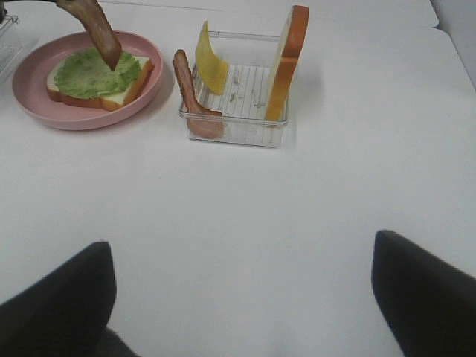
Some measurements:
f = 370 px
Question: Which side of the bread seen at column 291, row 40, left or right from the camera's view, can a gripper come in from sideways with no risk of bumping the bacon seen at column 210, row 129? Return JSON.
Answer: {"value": "right"}

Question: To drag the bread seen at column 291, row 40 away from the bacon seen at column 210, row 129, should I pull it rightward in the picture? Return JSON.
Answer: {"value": "yes"}

